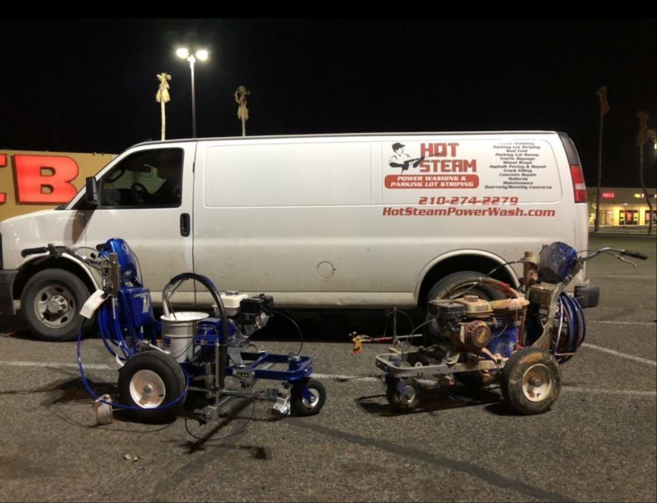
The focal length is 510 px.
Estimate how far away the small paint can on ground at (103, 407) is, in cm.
323.6
